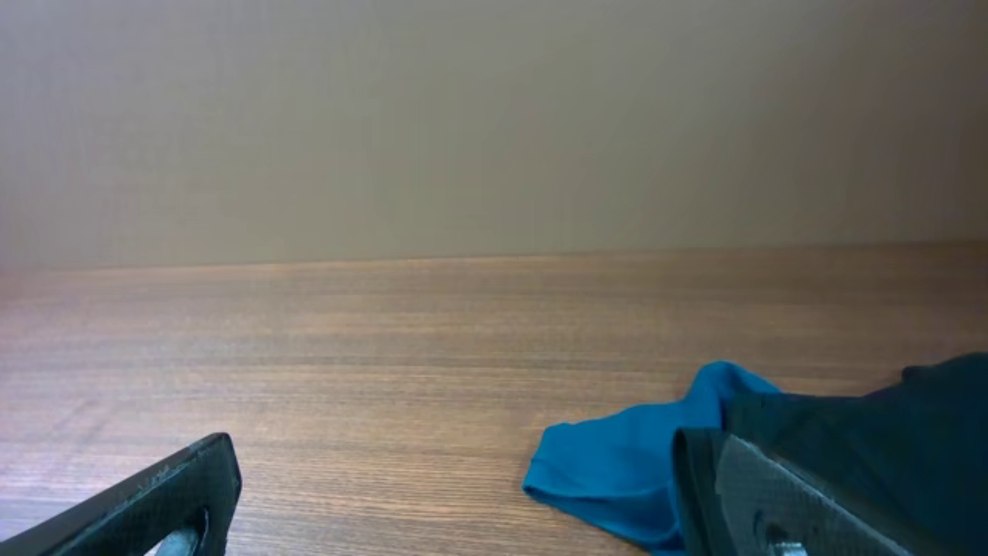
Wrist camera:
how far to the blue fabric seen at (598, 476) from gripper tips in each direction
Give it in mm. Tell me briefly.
65mm right, 164mm down and 153mm forward from the fingertips.
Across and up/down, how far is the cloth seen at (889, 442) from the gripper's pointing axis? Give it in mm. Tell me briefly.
It's 239mm right and 142mm down in the gripper's frame.
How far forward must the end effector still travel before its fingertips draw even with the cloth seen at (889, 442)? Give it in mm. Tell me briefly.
I'd say 159mm.
